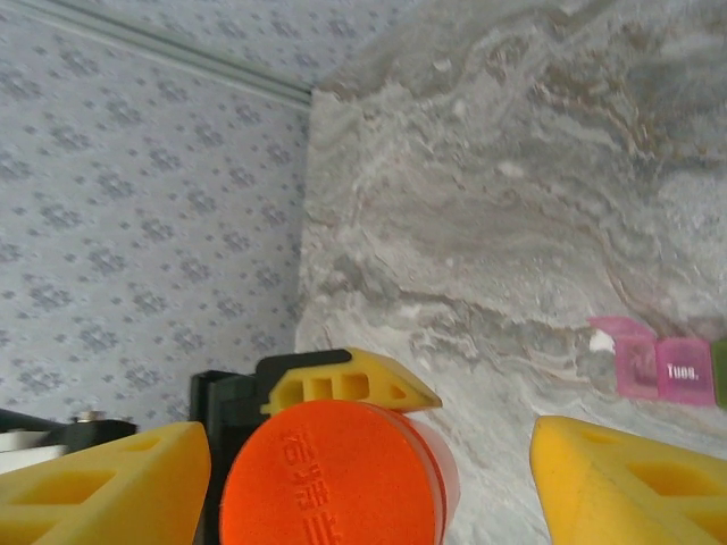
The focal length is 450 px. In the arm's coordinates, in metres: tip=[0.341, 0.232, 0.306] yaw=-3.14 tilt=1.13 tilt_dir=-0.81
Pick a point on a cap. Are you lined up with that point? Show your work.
Cap: pixel (329, 483)
Spot straight below the gripper: (401, 438)
Offset right in the image ≈ -0.013 m
Offset up in the image ≈ -0.010 m
Image right, in the arm's axes = (cos(yaw), sin(yaw)) = (cos(-3.14), sin(-3.14)) = (-1.000, -0.002)
Image up, in the arm's axes = (-sin(yaw), cos(yaw)) = (0.002, -1.000)
Move = offset right · image right + offset up · image up = -0.013 · (-1.000, -0.002) + (-0.010) · (0.002, -1.000) = (0.013, 0.010) m
Goal = tip + move = (0.341, 0.232) + (0.013, 0.010) = (0.354, 0.242) m
Distance to move = √(0.013² + 0.010²) = 0.016 m
Lined up (within 0.02 m)? 0.016 < 0.02, so yes
